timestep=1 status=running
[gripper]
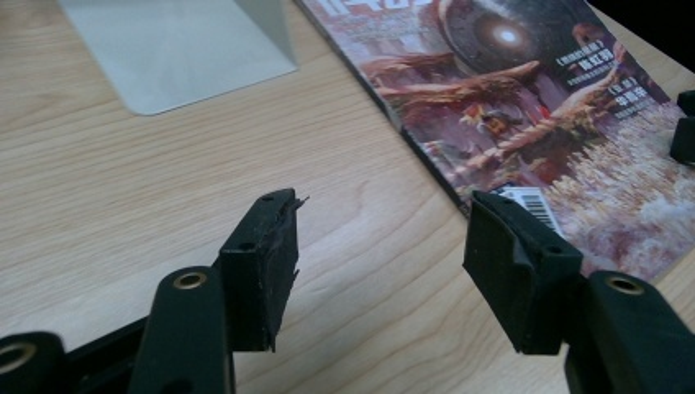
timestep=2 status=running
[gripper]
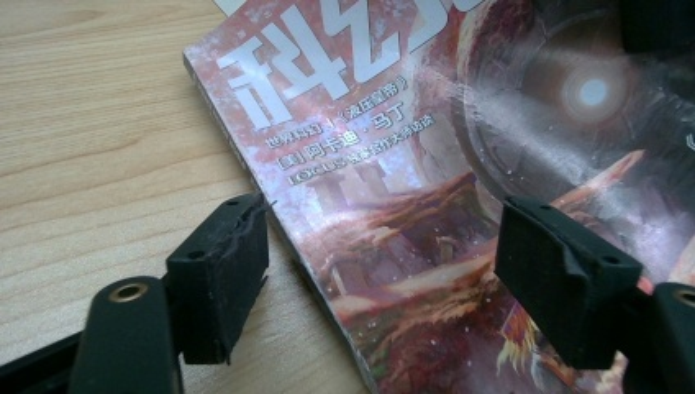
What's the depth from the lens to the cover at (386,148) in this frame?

0.119m.

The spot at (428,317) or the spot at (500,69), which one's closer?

The spot at (428,317).

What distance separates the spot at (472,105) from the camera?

0.123m.

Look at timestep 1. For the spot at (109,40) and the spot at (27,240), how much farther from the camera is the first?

0.060m.

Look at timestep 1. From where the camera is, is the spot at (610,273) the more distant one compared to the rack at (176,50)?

Nope.

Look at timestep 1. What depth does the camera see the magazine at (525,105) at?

0.207m.

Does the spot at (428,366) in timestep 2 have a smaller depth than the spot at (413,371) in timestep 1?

Yep.

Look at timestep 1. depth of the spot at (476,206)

0.092m.

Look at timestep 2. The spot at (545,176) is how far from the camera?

0.114m.

